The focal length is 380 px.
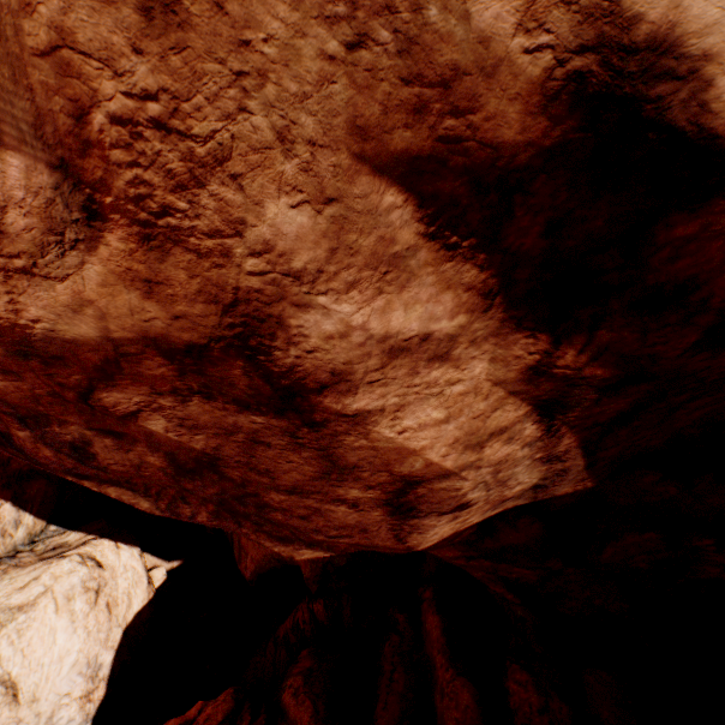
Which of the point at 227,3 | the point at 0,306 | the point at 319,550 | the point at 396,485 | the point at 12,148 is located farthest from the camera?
the point at 319,550

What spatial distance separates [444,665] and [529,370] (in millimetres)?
6711

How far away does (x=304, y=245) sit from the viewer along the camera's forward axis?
1571mm

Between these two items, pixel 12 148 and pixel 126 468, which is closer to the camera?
pixel 12 148

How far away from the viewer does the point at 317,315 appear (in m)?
1.77

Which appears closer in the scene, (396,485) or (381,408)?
(381,408)

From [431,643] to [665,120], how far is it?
27.7ft

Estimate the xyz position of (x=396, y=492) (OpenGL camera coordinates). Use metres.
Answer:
(0.26, -1.02, -2.97)

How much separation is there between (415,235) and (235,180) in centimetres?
74

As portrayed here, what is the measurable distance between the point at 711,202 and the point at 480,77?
0.96 meters

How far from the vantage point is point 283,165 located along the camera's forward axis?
1400 mm

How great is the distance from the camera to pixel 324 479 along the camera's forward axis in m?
2.85

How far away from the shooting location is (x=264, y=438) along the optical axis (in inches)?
101

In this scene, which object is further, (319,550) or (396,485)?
(319,550)

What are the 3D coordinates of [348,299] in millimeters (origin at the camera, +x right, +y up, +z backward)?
(-63, 282, -1733)

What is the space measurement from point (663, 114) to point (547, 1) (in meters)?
0.51

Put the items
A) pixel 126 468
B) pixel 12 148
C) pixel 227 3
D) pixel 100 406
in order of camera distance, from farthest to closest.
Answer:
pixel 126 468, pixel 100 406, pixel 12 148, pixel 227 3

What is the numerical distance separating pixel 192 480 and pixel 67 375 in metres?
1.54

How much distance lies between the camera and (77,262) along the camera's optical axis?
1.55 metres

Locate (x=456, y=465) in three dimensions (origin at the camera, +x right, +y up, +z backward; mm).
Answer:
(650, -713, -2654)

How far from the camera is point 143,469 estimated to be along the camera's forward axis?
10.7 feet

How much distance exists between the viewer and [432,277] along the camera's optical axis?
5.83 feet

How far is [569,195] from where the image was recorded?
152cm
